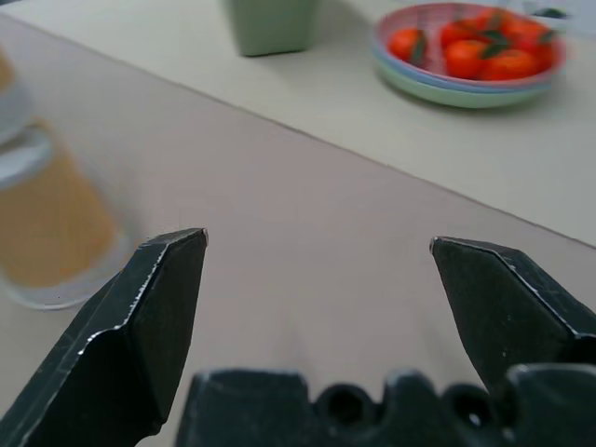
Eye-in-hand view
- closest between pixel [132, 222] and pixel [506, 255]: Pixel [506, 255].
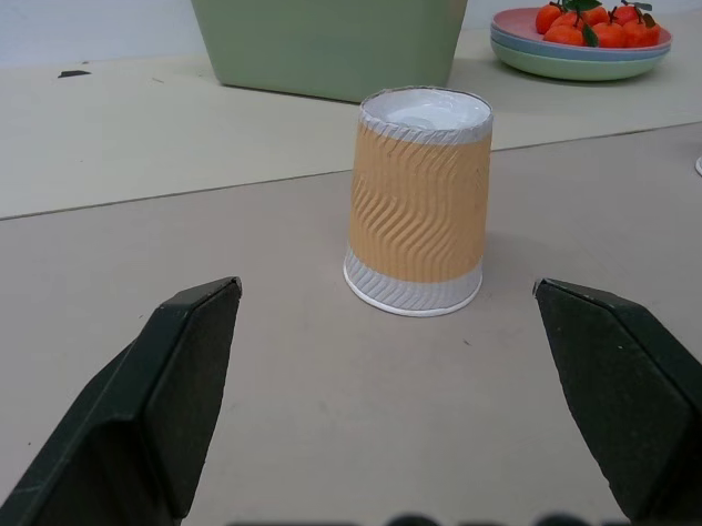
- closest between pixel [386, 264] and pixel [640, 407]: Pixel [640, 407].
